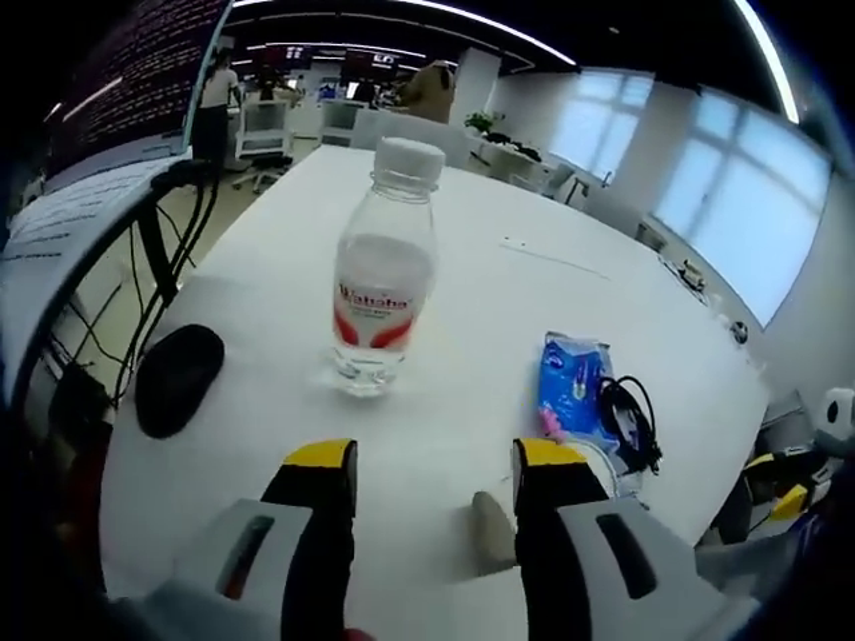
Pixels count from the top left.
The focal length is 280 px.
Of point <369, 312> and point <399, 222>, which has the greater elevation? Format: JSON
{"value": "point <399, 222>"}

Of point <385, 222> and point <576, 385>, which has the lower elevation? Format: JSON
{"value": "point <576, 385>"}

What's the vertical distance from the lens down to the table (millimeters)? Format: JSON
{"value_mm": 191}

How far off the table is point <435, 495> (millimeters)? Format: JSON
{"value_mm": 0}

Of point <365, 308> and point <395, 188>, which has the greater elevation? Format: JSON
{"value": "point <395, 188>"}

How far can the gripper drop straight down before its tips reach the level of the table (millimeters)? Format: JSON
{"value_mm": 74}

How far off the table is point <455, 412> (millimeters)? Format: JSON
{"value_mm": 0}

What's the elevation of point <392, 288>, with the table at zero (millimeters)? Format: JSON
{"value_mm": 108}

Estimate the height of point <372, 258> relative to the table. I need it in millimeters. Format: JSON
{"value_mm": 122}

